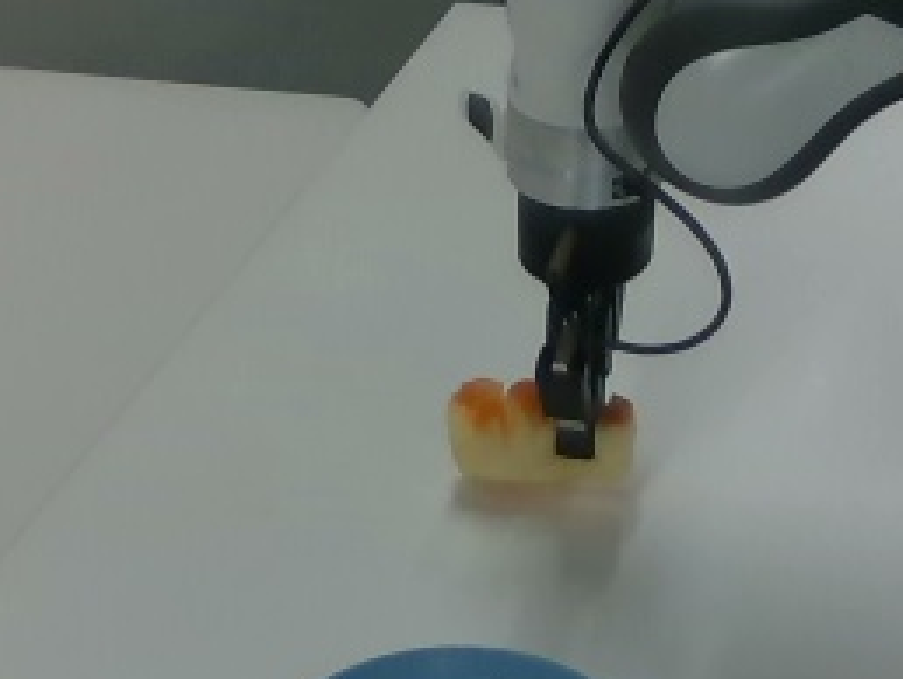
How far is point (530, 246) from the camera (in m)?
1.15
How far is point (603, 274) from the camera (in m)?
1.14
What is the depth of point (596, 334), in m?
1.19
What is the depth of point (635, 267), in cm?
115.1
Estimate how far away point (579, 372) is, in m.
1.15
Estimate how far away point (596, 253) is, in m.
1.14
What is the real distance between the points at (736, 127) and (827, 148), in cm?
4.6
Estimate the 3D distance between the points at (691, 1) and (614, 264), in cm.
19.5
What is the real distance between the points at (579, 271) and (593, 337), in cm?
5.3
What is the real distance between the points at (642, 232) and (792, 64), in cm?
20.8
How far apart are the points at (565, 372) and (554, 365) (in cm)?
0.7
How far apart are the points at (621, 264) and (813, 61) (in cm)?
21.9
